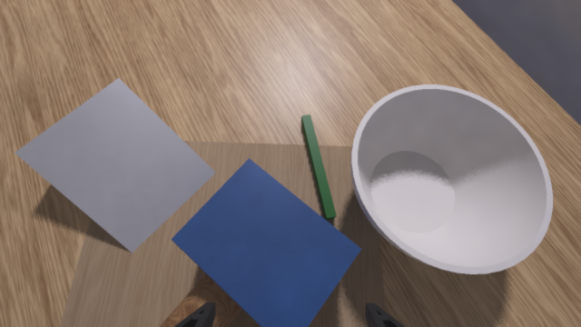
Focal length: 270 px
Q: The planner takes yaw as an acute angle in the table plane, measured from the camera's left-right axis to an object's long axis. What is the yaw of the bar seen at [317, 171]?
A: About 79°
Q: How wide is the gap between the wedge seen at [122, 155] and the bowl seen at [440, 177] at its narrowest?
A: About 0.141 m
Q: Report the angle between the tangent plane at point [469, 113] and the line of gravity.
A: About 16°
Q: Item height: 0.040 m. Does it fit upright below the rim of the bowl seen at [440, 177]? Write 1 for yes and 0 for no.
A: 1
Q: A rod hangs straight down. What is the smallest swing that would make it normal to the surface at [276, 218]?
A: About 0°
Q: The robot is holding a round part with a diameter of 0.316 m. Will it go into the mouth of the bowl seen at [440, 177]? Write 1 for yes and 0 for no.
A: 0
